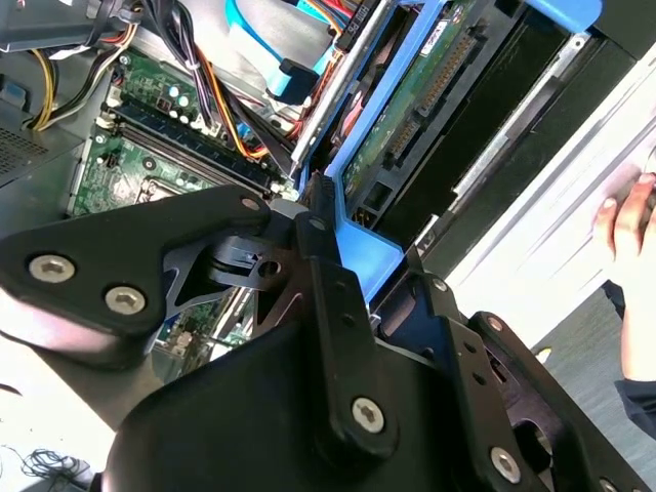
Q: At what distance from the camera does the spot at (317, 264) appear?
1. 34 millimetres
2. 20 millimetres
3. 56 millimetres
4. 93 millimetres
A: 4
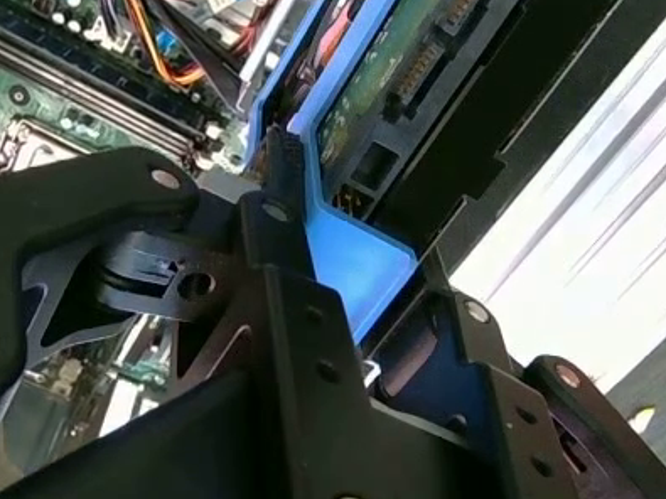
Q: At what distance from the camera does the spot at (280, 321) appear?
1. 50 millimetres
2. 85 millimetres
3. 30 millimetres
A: 2
